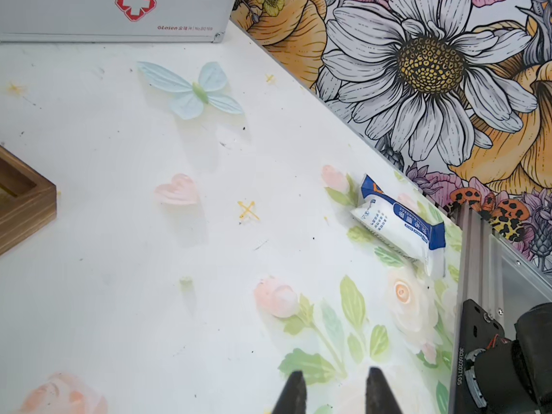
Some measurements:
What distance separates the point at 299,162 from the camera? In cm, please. approximately 42.2cm
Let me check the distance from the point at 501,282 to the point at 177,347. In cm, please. approximately 47.9cm
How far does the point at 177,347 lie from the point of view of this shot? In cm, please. approximately 25.7cm
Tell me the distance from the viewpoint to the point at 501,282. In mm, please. approximately 468mm
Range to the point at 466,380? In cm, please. approximately 33.2cm
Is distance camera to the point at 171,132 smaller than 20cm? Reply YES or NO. NO
